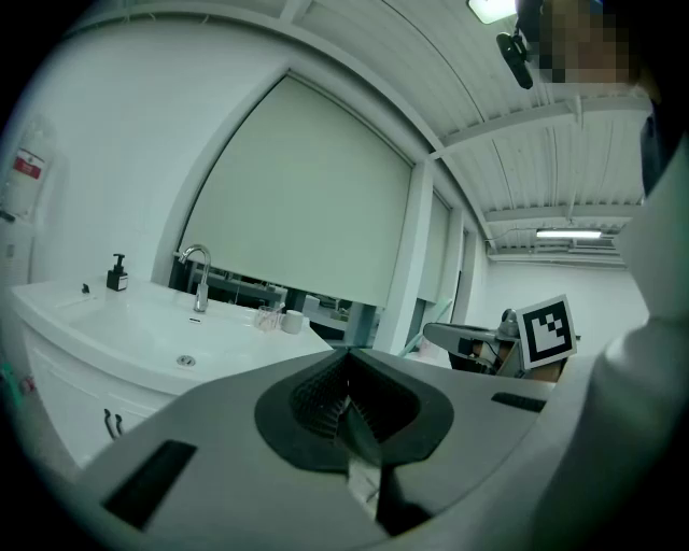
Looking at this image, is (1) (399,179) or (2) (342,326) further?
(2) (342,326)

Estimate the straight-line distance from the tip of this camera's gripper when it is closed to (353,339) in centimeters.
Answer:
172.0

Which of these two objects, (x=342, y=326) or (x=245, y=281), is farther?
(x=342, y=326)

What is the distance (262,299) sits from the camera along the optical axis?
4.664ft

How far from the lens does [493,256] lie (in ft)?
10.247

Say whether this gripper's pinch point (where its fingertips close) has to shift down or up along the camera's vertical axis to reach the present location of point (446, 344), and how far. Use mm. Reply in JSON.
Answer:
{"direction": "down", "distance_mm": 43}

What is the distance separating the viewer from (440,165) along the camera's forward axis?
1697 millimetres

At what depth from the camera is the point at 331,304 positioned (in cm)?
394.0

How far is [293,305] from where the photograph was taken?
105.7cm

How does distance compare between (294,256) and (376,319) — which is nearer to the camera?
(294,256)

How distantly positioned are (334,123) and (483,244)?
12.294 ft

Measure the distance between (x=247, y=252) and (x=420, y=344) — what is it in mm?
2174

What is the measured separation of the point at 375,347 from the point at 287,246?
1.156m

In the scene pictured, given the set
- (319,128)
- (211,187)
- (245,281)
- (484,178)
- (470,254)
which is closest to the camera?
(211,187)

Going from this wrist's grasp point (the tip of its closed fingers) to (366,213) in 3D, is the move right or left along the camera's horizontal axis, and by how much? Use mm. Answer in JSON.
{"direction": "right", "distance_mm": 163}

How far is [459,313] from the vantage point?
246.7 centimetres

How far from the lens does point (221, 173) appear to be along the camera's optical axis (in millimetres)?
697

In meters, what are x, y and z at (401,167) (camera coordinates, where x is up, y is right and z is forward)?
(1.158, 0.598, 1.527)

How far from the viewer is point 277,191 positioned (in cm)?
89.0

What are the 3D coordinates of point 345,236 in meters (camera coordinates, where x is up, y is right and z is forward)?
(0.280, -0.005, 1.181)

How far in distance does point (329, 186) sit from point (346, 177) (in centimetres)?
18.4

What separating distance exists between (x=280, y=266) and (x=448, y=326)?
3.030 ft

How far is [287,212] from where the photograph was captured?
3.083ft

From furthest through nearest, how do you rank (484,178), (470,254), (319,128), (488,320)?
(488,320) → (470,254) → (484,178) → (319,128)

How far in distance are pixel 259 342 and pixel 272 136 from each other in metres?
1.202

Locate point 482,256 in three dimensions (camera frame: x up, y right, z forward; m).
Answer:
(0.375, 2.971, 2.904)

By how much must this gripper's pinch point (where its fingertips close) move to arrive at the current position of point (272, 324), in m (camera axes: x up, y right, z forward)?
(-0.170, -0.328, 0.553)
